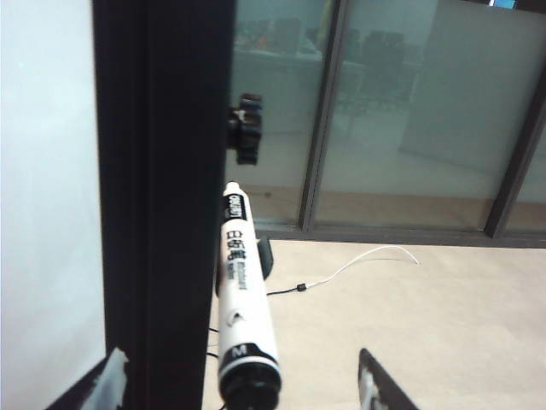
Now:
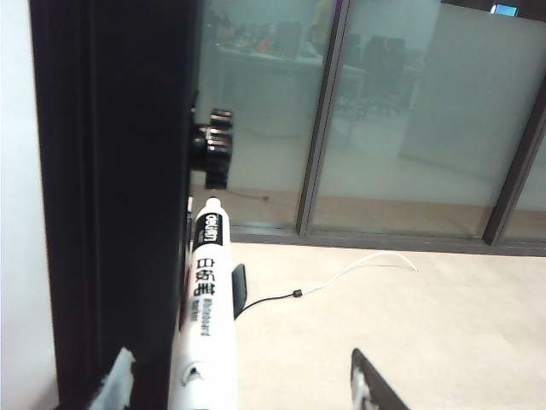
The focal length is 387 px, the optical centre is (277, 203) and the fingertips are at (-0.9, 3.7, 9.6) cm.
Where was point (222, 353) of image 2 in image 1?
[258, 303]
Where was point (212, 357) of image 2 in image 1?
[251, 305]
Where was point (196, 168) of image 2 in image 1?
[230, 147]
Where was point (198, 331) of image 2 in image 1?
[236, 286]
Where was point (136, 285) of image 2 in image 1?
[182, 247]
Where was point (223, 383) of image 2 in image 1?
[262, 324]
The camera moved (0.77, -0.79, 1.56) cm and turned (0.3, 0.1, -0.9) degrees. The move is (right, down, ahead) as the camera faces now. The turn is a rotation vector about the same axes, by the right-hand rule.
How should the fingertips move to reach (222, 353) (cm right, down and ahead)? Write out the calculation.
Match in image 1: (258, 303)
Lens distortion: small
With the camera's turn undone = (258, 303) rotated by (-0.3, -0.1, 0.9) degrees = (256, 305)
Shift in y = 305 − 353 = -48 px
Pixels from centre = 305 − 203 = 102 px
Depth = (focal length × move down − pixels from centre × move ahead) ÷ shift = (387 × (-0.79) − 102 × 1.56) ÷ (-48) = (-305.73 − 159.12) ÷ (-48) = -464.85 ÷ (-48) = 9.7 cm
Right of the camera = (x − centre x) × depth ÷ focal length = (222 − 277) × 9.7 ÷ 387 = -1.4 cm
Down from the camera = (y − centre y) × depth ÷ focal length = (353 − 203) × 9.7 ÷ 387 = 3.8 cm
From the fingertips = (right, down, depth) − fingertips = (-1.4, 3.8, 9.7) − (-0.9, 3.7, 9.6) = (-0.5, 0.1, 0.1) cm
Between the fingers? yes
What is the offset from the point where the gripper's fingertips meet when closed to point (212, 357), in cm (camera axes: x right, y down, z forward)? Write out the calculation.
Match in image 1: (251, 305)
Lens distortion: small
With the camera's turn undone = (251, 305) rotated by (-0.3, -0.1, 0.9) degrees = (249, 307)
Shift in y = 307 − 357 = -50 px
Pixels from centre = 307 − 203 = 104 px
Depth = (focal length × move down − pixels from centre × move ahead) ÷ shift = (387 × (-0.79) − 104 × 1.56) ÷ (-50) = (-305.73 − 162.24) ÷ (-50) = -467.97 ÷ (-50) = 9.4 cm
Right of the camera = (x − centre x) × depth ÷ focal length = (212 − 277) × 9.4 ÷ 387 = -1.6 cm
Down from the camera = (y − centre y) × depth ÷ focal length = (357 − 203) × 9.4 ÷ 387 = 3.7 cm
From the fingertips = (right, down, depth) − fingertips = (-1.6, 3.7, 9.4) − (-0.9, 3.7, 9.6) = (-0.7, 0.0, -0.2) cm
Between the fingers? yes
